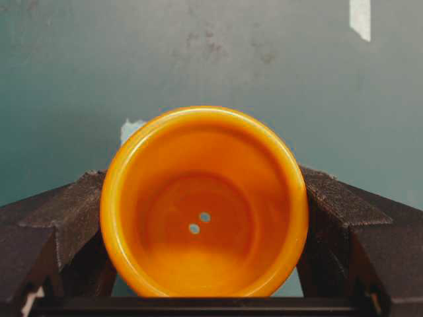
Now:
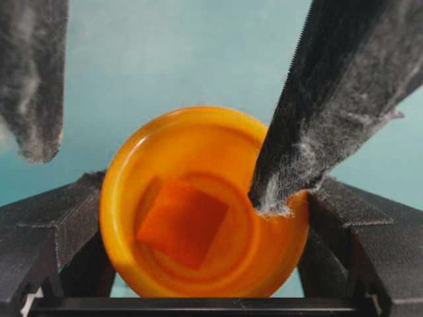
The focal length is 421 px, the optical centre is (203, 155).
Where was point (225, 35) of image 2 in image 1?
out of view
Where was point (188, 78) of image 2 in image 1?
[195, 10]
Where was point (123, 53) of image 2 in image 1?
out of view
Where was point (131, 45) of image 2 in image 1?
out of view
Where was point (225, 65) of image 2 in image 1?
out of view
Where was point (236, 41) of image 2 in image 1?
out of view
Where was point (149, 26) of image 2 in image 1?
out of view
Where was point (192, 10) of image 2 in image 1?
out of view
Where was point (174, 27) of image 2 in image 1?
out of view
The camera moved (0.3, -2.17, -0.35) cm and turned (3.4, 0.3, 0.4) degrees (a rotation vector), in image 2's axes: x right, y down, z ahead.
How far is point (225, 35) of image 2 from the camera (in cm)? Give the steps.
In image 1: out of view, so can't triangulate
Depth: about 24.4 cm
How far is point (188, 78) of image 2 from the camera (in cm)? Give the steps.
In image 1: (195, 10)
Lens distortion: small
With the camera's turn undone = (195, 10) rotated by (-3.4, -0.3, -0.4) degrees = (192, 37)
Disparity in y = 37 - 78 = -41 px
Pixels from centre = 37 - 155 = -118 px
Depth = (focal length * move down - pixels from centre * move ahead) / disparity = (421 * (-2.17) - (-118) * (-0.35)) / (-41) = (-913.57 - 41.3) / (-41) = -954.87 / (-41) = 23.3 cm
